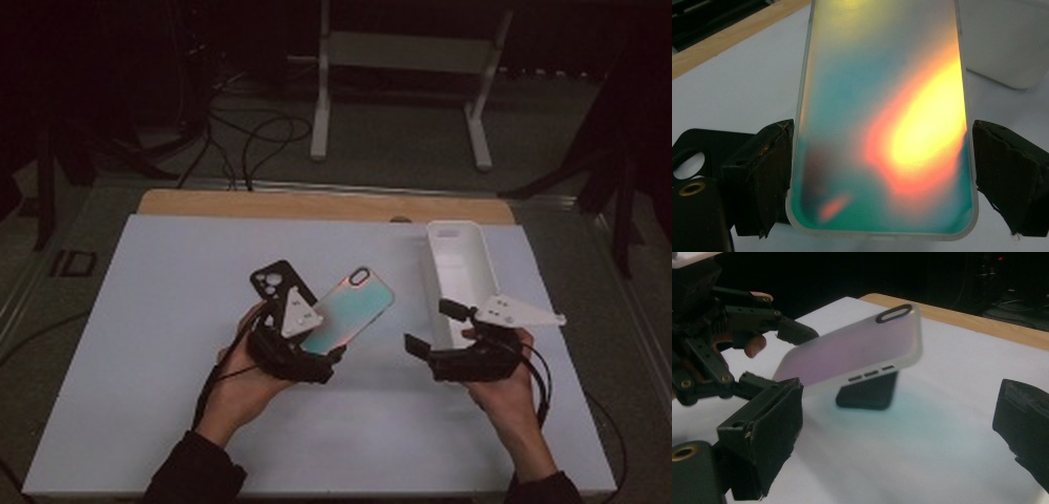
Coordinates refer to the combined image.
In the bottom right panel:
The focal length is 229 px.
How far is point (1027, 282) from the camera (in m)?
1.583
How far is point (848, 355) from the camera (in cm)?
17.7
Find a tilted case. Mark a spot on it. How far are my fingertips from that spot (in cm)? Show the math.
Where the fingertips would meet: at (892, 390), depth ≈ 11.2 cm
Tilted case: at (855, 354), depth ≈ 17.3 cm
Forward = object depth - fingertip depth = 17.3 - 11.2 = 6.1 cm
Right of the fingertips ≈ -2.3 cm
Down from the fingertips ≈ -2.4 cm
Straight-line distance = √(forward² + right² + down²) = √(6.1² + (-2.3)² + (-2.4)²) = 6.9 cm
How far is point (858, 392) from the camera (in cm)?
32.1
